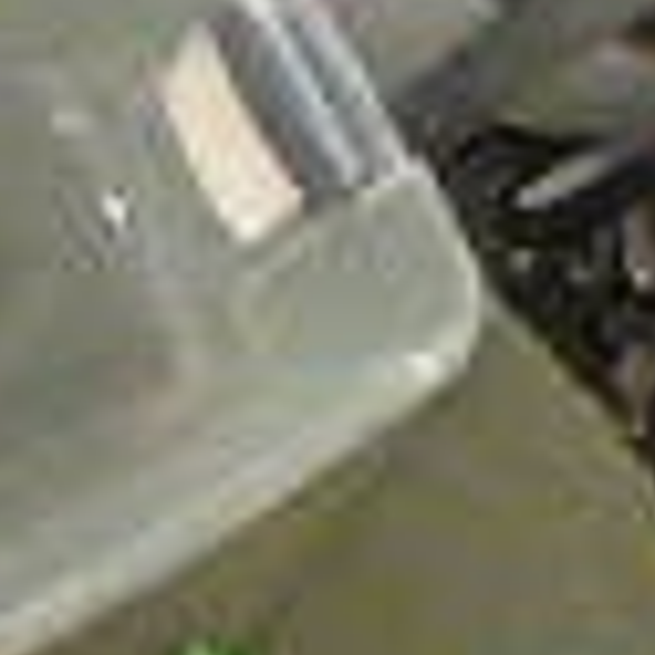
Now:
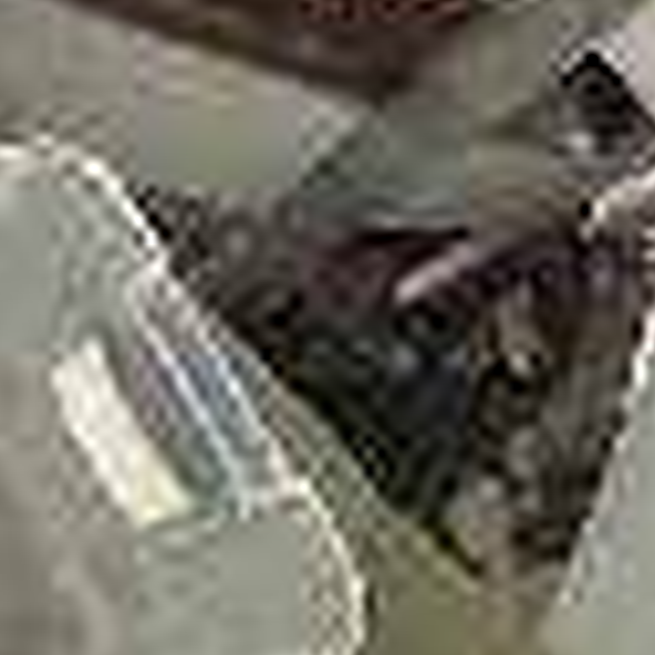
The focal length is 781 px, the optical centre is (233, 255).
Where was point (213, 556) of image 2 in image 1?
[317, 269]
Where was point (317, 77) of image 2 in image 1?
out of view
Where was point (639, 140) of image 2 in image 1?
out of view
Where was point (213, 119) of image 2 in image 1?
[341, 2]
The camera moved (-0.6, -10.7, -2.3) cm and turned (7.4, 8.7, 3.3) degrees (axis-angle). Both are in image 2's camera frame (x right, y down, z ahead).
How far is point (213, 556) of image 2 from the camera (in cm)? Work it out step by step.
Match in image 1: (317, 269)
Lens distortion: too large to triangulate
Estimated depth ≈ 41.5 cm
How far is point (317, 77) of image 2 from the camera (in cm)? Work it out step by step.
Match in image 1: out of view, so can't triangulate
Estimated depth ≈ 545.1 cm
